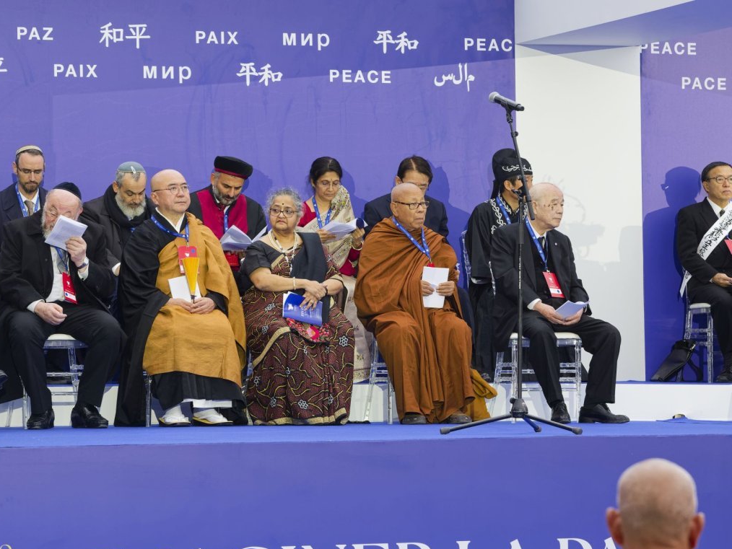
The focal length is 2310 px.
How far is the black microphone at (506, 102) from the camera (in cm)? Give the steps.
Opposite edges: (489, 94), (523, 111)
Physical span across the view ≈ 15.7 cm
Span in pixels = √((523 − 489)² + (111 − 94)²) = 38 px
Depth = focal length × physical span ÷ span in pixels = 2310 × 15.7 ÷ 38 = 954.4 cm
